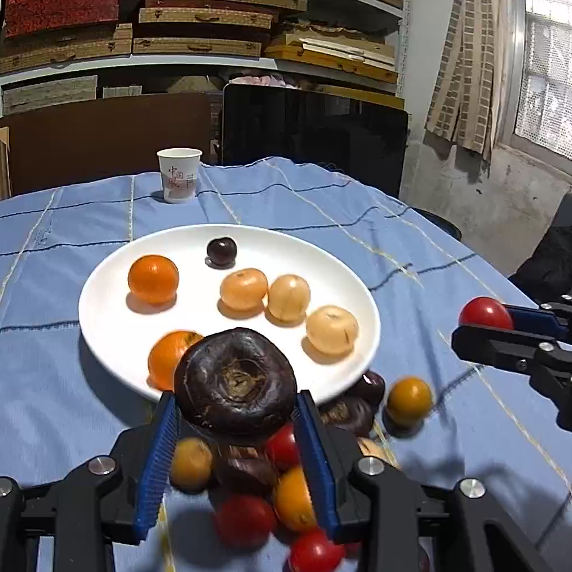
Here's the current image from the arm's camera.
From the lens, the paper cup is about 506 mm away.
From the viewpoint of this photo, the orange tomato at (153, 277) is 293 mm away.
The estimated width of the orange tomato at (153, 277) is 45 mm.
